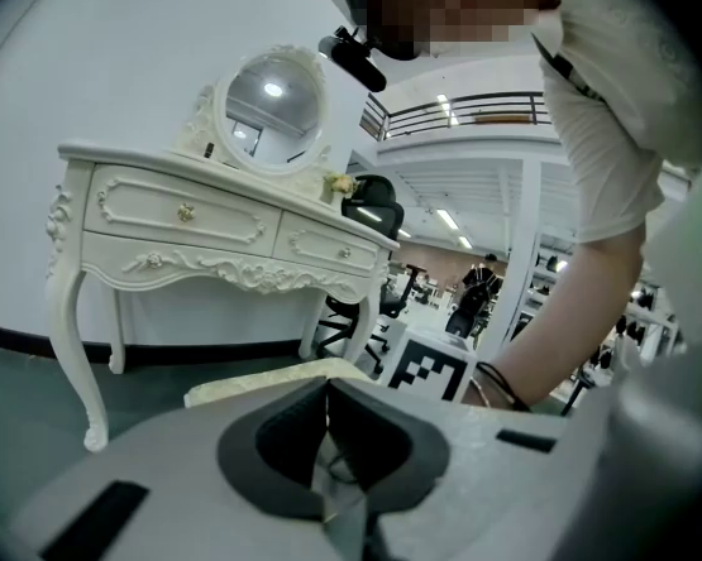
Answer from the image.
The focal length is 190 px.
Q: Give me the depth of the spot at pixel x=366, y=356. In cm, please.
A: Roughly 131.6 centimeters from the viewpoint.
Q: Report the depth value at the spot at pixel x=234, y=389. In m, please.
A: Roughly 0.236 meters from the viewpoint.
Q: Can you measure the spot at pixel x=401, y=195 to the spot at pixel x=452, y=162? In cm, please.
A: The distance is about 206.9 centimeters.
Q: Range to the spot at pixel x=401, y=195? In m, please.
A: 4.410 meters, roughly.
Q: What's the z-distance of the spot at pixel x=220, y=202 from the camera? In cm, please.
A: Approximately 30.7 centimeters.
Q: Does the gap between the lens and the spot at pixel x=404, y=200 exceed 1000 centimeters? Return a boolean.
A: false
